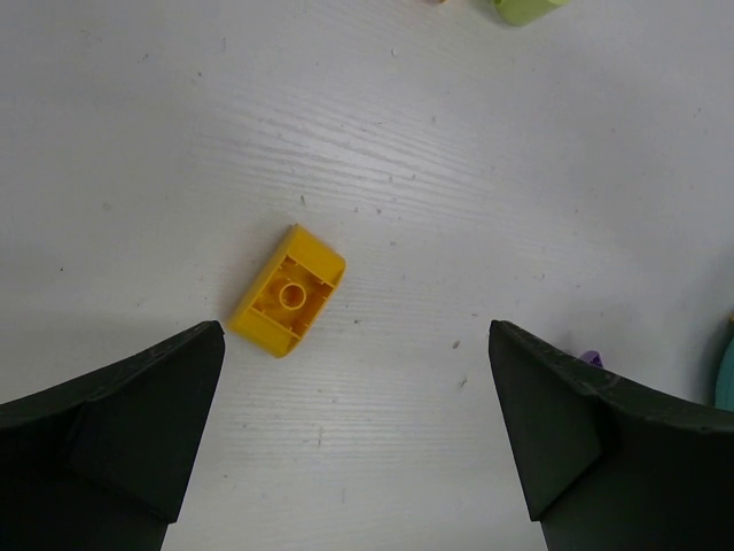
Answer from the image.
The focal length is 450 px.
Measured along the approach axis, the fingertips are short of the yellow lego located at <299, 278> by 0.058 metres.
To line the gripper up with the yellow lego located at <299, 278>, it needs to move 0.028 metres left.
